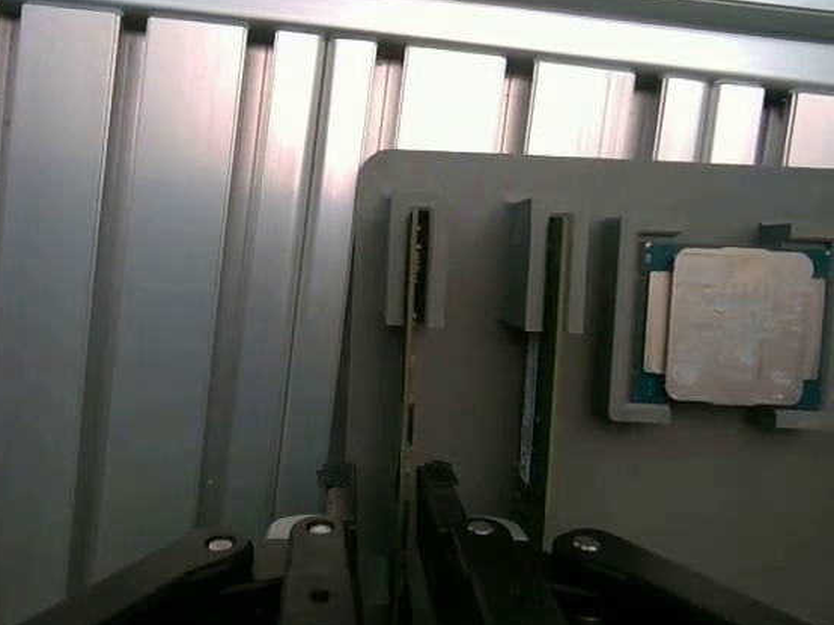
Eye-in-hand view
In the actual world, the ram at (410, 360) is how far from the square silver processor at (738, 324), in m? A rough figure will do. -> Approx. 0.09 metres
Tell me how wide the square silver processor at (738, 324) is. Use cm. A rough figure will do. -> Approx. 4 centimetres
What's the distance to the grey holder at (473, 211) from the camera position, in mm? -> Approx. 175 millimetres
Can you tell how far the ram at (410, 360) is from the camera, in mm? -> Approx. 159 millimetres
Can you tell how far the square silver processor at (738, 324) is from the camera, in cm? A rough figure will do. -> Approx. 16 centimetres
